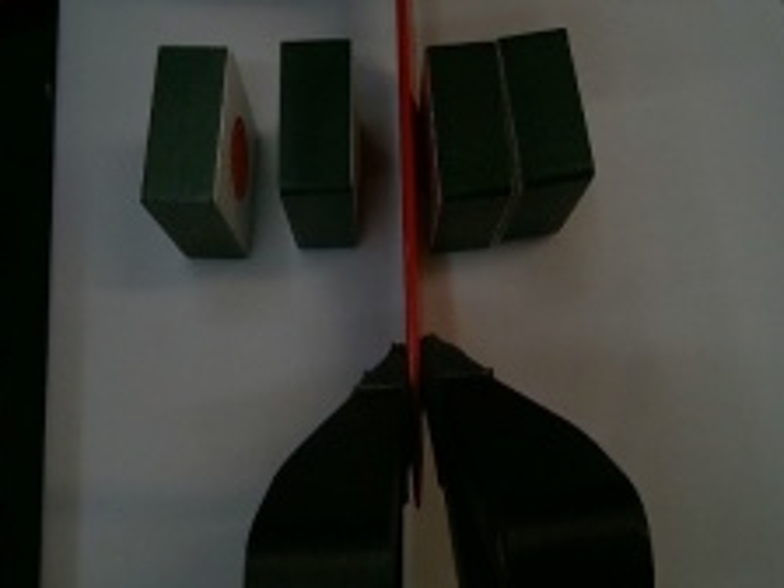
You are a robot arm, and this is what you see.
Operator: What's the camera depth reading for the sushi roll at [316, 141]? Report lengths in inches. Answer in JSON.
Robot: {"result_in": 6}
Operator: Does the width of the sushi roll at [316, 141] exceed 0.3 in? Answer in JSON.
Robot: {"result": true}
